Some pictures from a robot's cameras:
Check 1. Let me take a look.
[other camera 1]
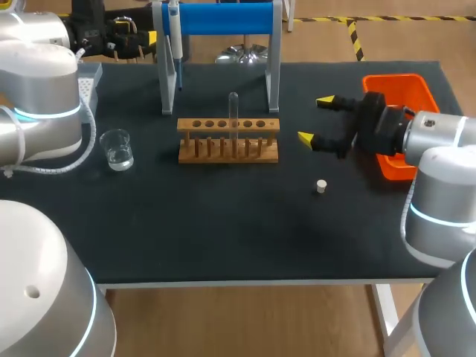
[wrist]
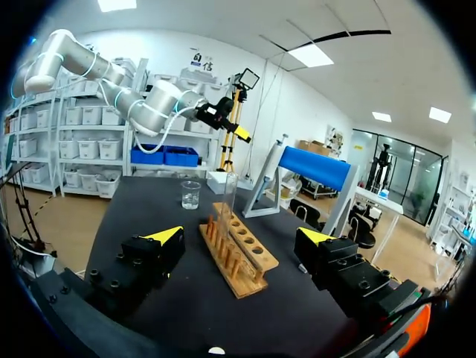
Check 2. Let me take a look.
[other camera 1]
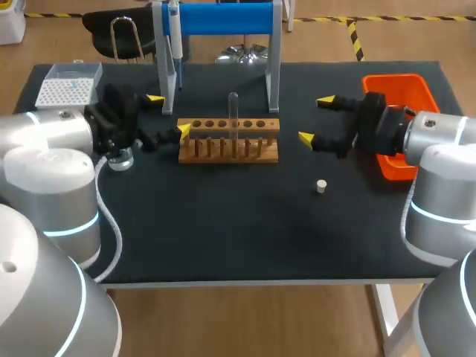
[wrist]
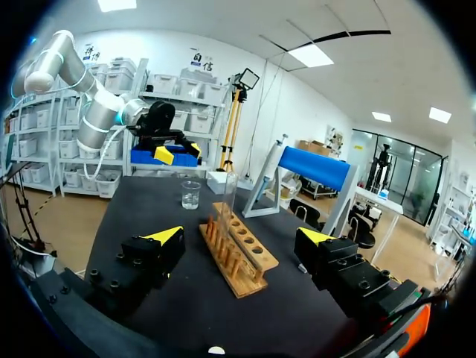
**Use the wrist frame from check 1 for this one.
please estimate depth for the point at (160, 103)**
From the lens, the point at (160, 103) is about 38.0 centimetres away.

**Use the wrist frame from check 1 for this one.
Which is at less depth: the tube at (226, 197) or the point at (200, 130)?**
For the tube at (226, 197) versus the point at (200, 130), closer to the camera is the tube at (226, 197).

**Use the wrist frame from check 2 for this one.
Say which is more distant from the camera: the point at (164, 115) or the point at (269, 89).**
Of the two, the point at (164, 115) and the point at (269, 89), the farther is the point at (269, 89).

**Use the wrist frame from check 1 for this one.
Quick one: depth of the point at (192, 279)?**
The image puts the point at (192, 279) at a depth of 24.9 centimetres.

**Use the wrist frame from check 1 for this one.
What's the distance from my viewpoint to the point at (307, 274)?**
The estimated depth of the point at (307, 274) from the camera is 29.9 centimetres.

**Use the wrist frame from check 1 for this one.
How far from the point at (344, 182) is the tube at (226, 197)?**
Straight-line distance, the tube at (226, 197) to the point at (344, 182): 25.6 centimetres.

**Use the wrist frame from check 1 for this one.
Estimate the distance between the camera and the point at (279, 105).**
From the lens, the point at (279, 105) is about 292.4 centimetres away.

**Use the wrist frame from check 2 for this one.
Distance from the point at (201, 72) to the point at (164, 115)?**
The distance of the point at (164, 115) from the point at (201, 72) is about 226.0 centimetres.

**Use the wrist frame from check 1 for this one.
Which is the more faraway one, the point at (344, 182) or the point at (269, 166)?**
Of the point at (344, 182) and the point at (269, 166), the more remote from the camera is the point at (269, 166).

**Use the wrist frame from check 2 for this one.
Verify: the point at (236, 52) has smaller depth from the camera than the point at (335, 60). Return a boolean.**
False

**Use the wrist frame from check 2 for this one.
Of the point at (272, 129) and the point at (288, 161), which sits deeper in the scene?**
Between the point at (288, 161) and the point at (272, 129), the one that lies farther from the camera is the point at (272, 129).

